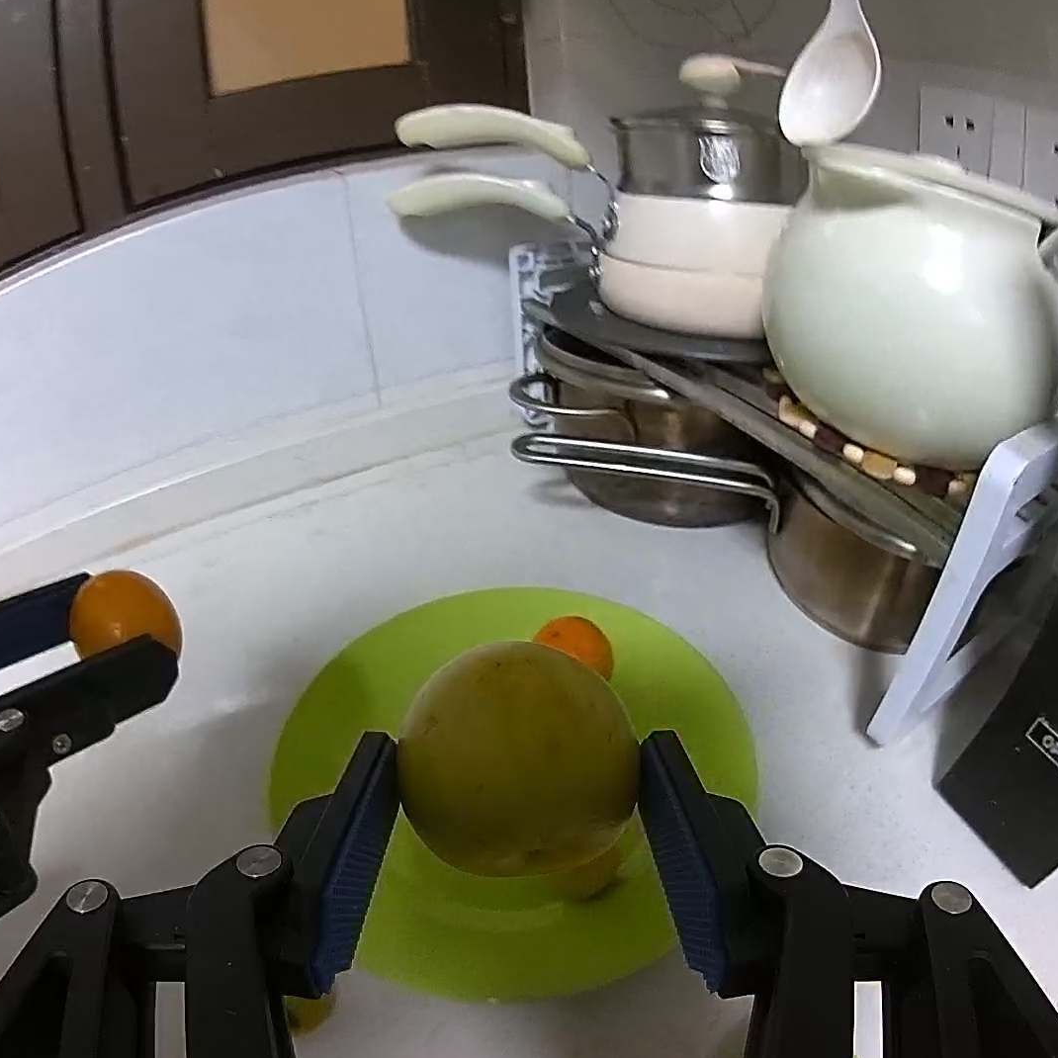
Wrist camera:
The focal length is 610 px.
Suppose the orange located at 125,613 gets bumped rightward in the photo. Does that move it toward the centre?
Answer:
yes
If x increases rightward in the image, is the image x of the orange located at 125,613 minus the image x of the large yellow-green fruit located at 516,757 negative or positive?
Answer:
negative
